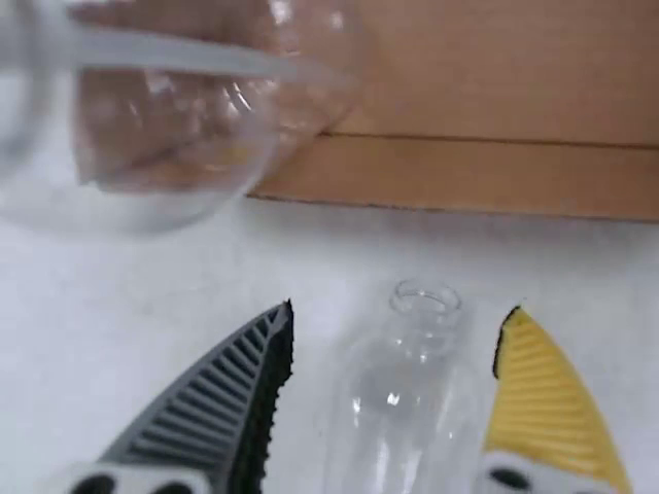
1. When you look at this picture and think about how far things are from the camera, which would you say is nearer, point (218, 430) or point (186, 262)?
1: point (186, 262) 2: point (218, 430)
2
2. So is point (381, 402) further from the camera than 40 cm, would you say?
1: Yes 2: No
2
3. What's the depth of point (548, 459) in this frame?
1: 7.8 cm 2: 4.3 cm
1
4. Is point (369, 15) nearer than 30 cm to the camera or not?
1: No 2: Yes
2
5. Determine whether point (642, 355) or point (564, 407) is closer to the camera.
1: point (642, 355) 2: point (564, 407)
2
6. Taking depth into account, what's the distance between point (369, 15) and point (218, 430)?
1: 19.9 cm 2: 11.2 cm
2
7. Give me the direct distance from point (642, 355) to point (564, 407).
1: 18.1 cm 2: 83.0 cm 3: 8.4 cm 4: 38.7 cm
3
